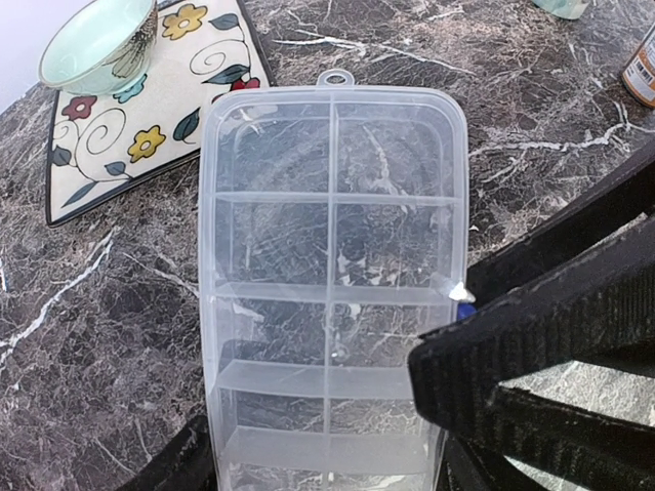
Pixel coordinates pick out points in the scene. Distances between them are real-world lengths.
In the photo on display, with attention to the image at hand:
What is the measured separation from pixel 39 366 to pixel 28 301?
5.7cm

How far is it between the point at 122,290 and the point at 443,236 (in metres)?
0.219

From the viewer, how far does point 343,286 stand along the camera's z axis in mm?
84

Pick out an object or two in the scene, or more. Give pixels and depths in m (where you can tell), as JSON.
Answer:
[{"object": "orange bottle", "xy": [643, 71]}, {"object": "clear pill organizer", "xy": [332, 235]}, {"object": "pale green bowl", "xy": [96, 45], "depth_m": 0.237}, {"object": "floral plate", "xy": [153, 122], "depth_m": 0.242}]

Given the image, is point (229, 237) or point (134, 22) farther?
point (134, 22)

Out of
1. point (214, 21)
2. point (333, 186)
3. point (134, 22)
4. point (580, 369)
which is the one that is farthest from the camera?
point (214, 21)

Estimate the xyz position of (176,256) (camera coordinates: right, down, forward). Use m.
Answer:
(-0.100, 0.007, 0.219)

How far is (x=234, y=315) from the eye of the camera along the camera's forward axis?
0.084m

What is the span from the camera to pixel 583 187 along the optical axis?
0.207 m

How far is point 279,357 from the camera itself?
86mm

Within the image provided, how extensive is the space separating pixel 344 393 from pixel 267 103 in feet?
0.246

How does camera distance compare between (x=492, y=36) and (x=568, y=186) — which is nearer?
(x=568, y=186)

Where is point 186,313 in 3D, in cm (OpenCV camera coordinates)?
(-8.9, 4.3, 20.7)

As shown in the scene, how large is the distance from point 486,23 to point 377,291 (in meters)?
0.309

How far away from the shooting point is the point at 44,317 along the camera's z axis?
8.47 inches

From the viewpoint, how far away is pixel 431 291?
8.2 centimetres

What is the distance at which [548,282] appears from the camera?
0.045 m

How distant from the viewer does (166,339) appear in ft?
0.667
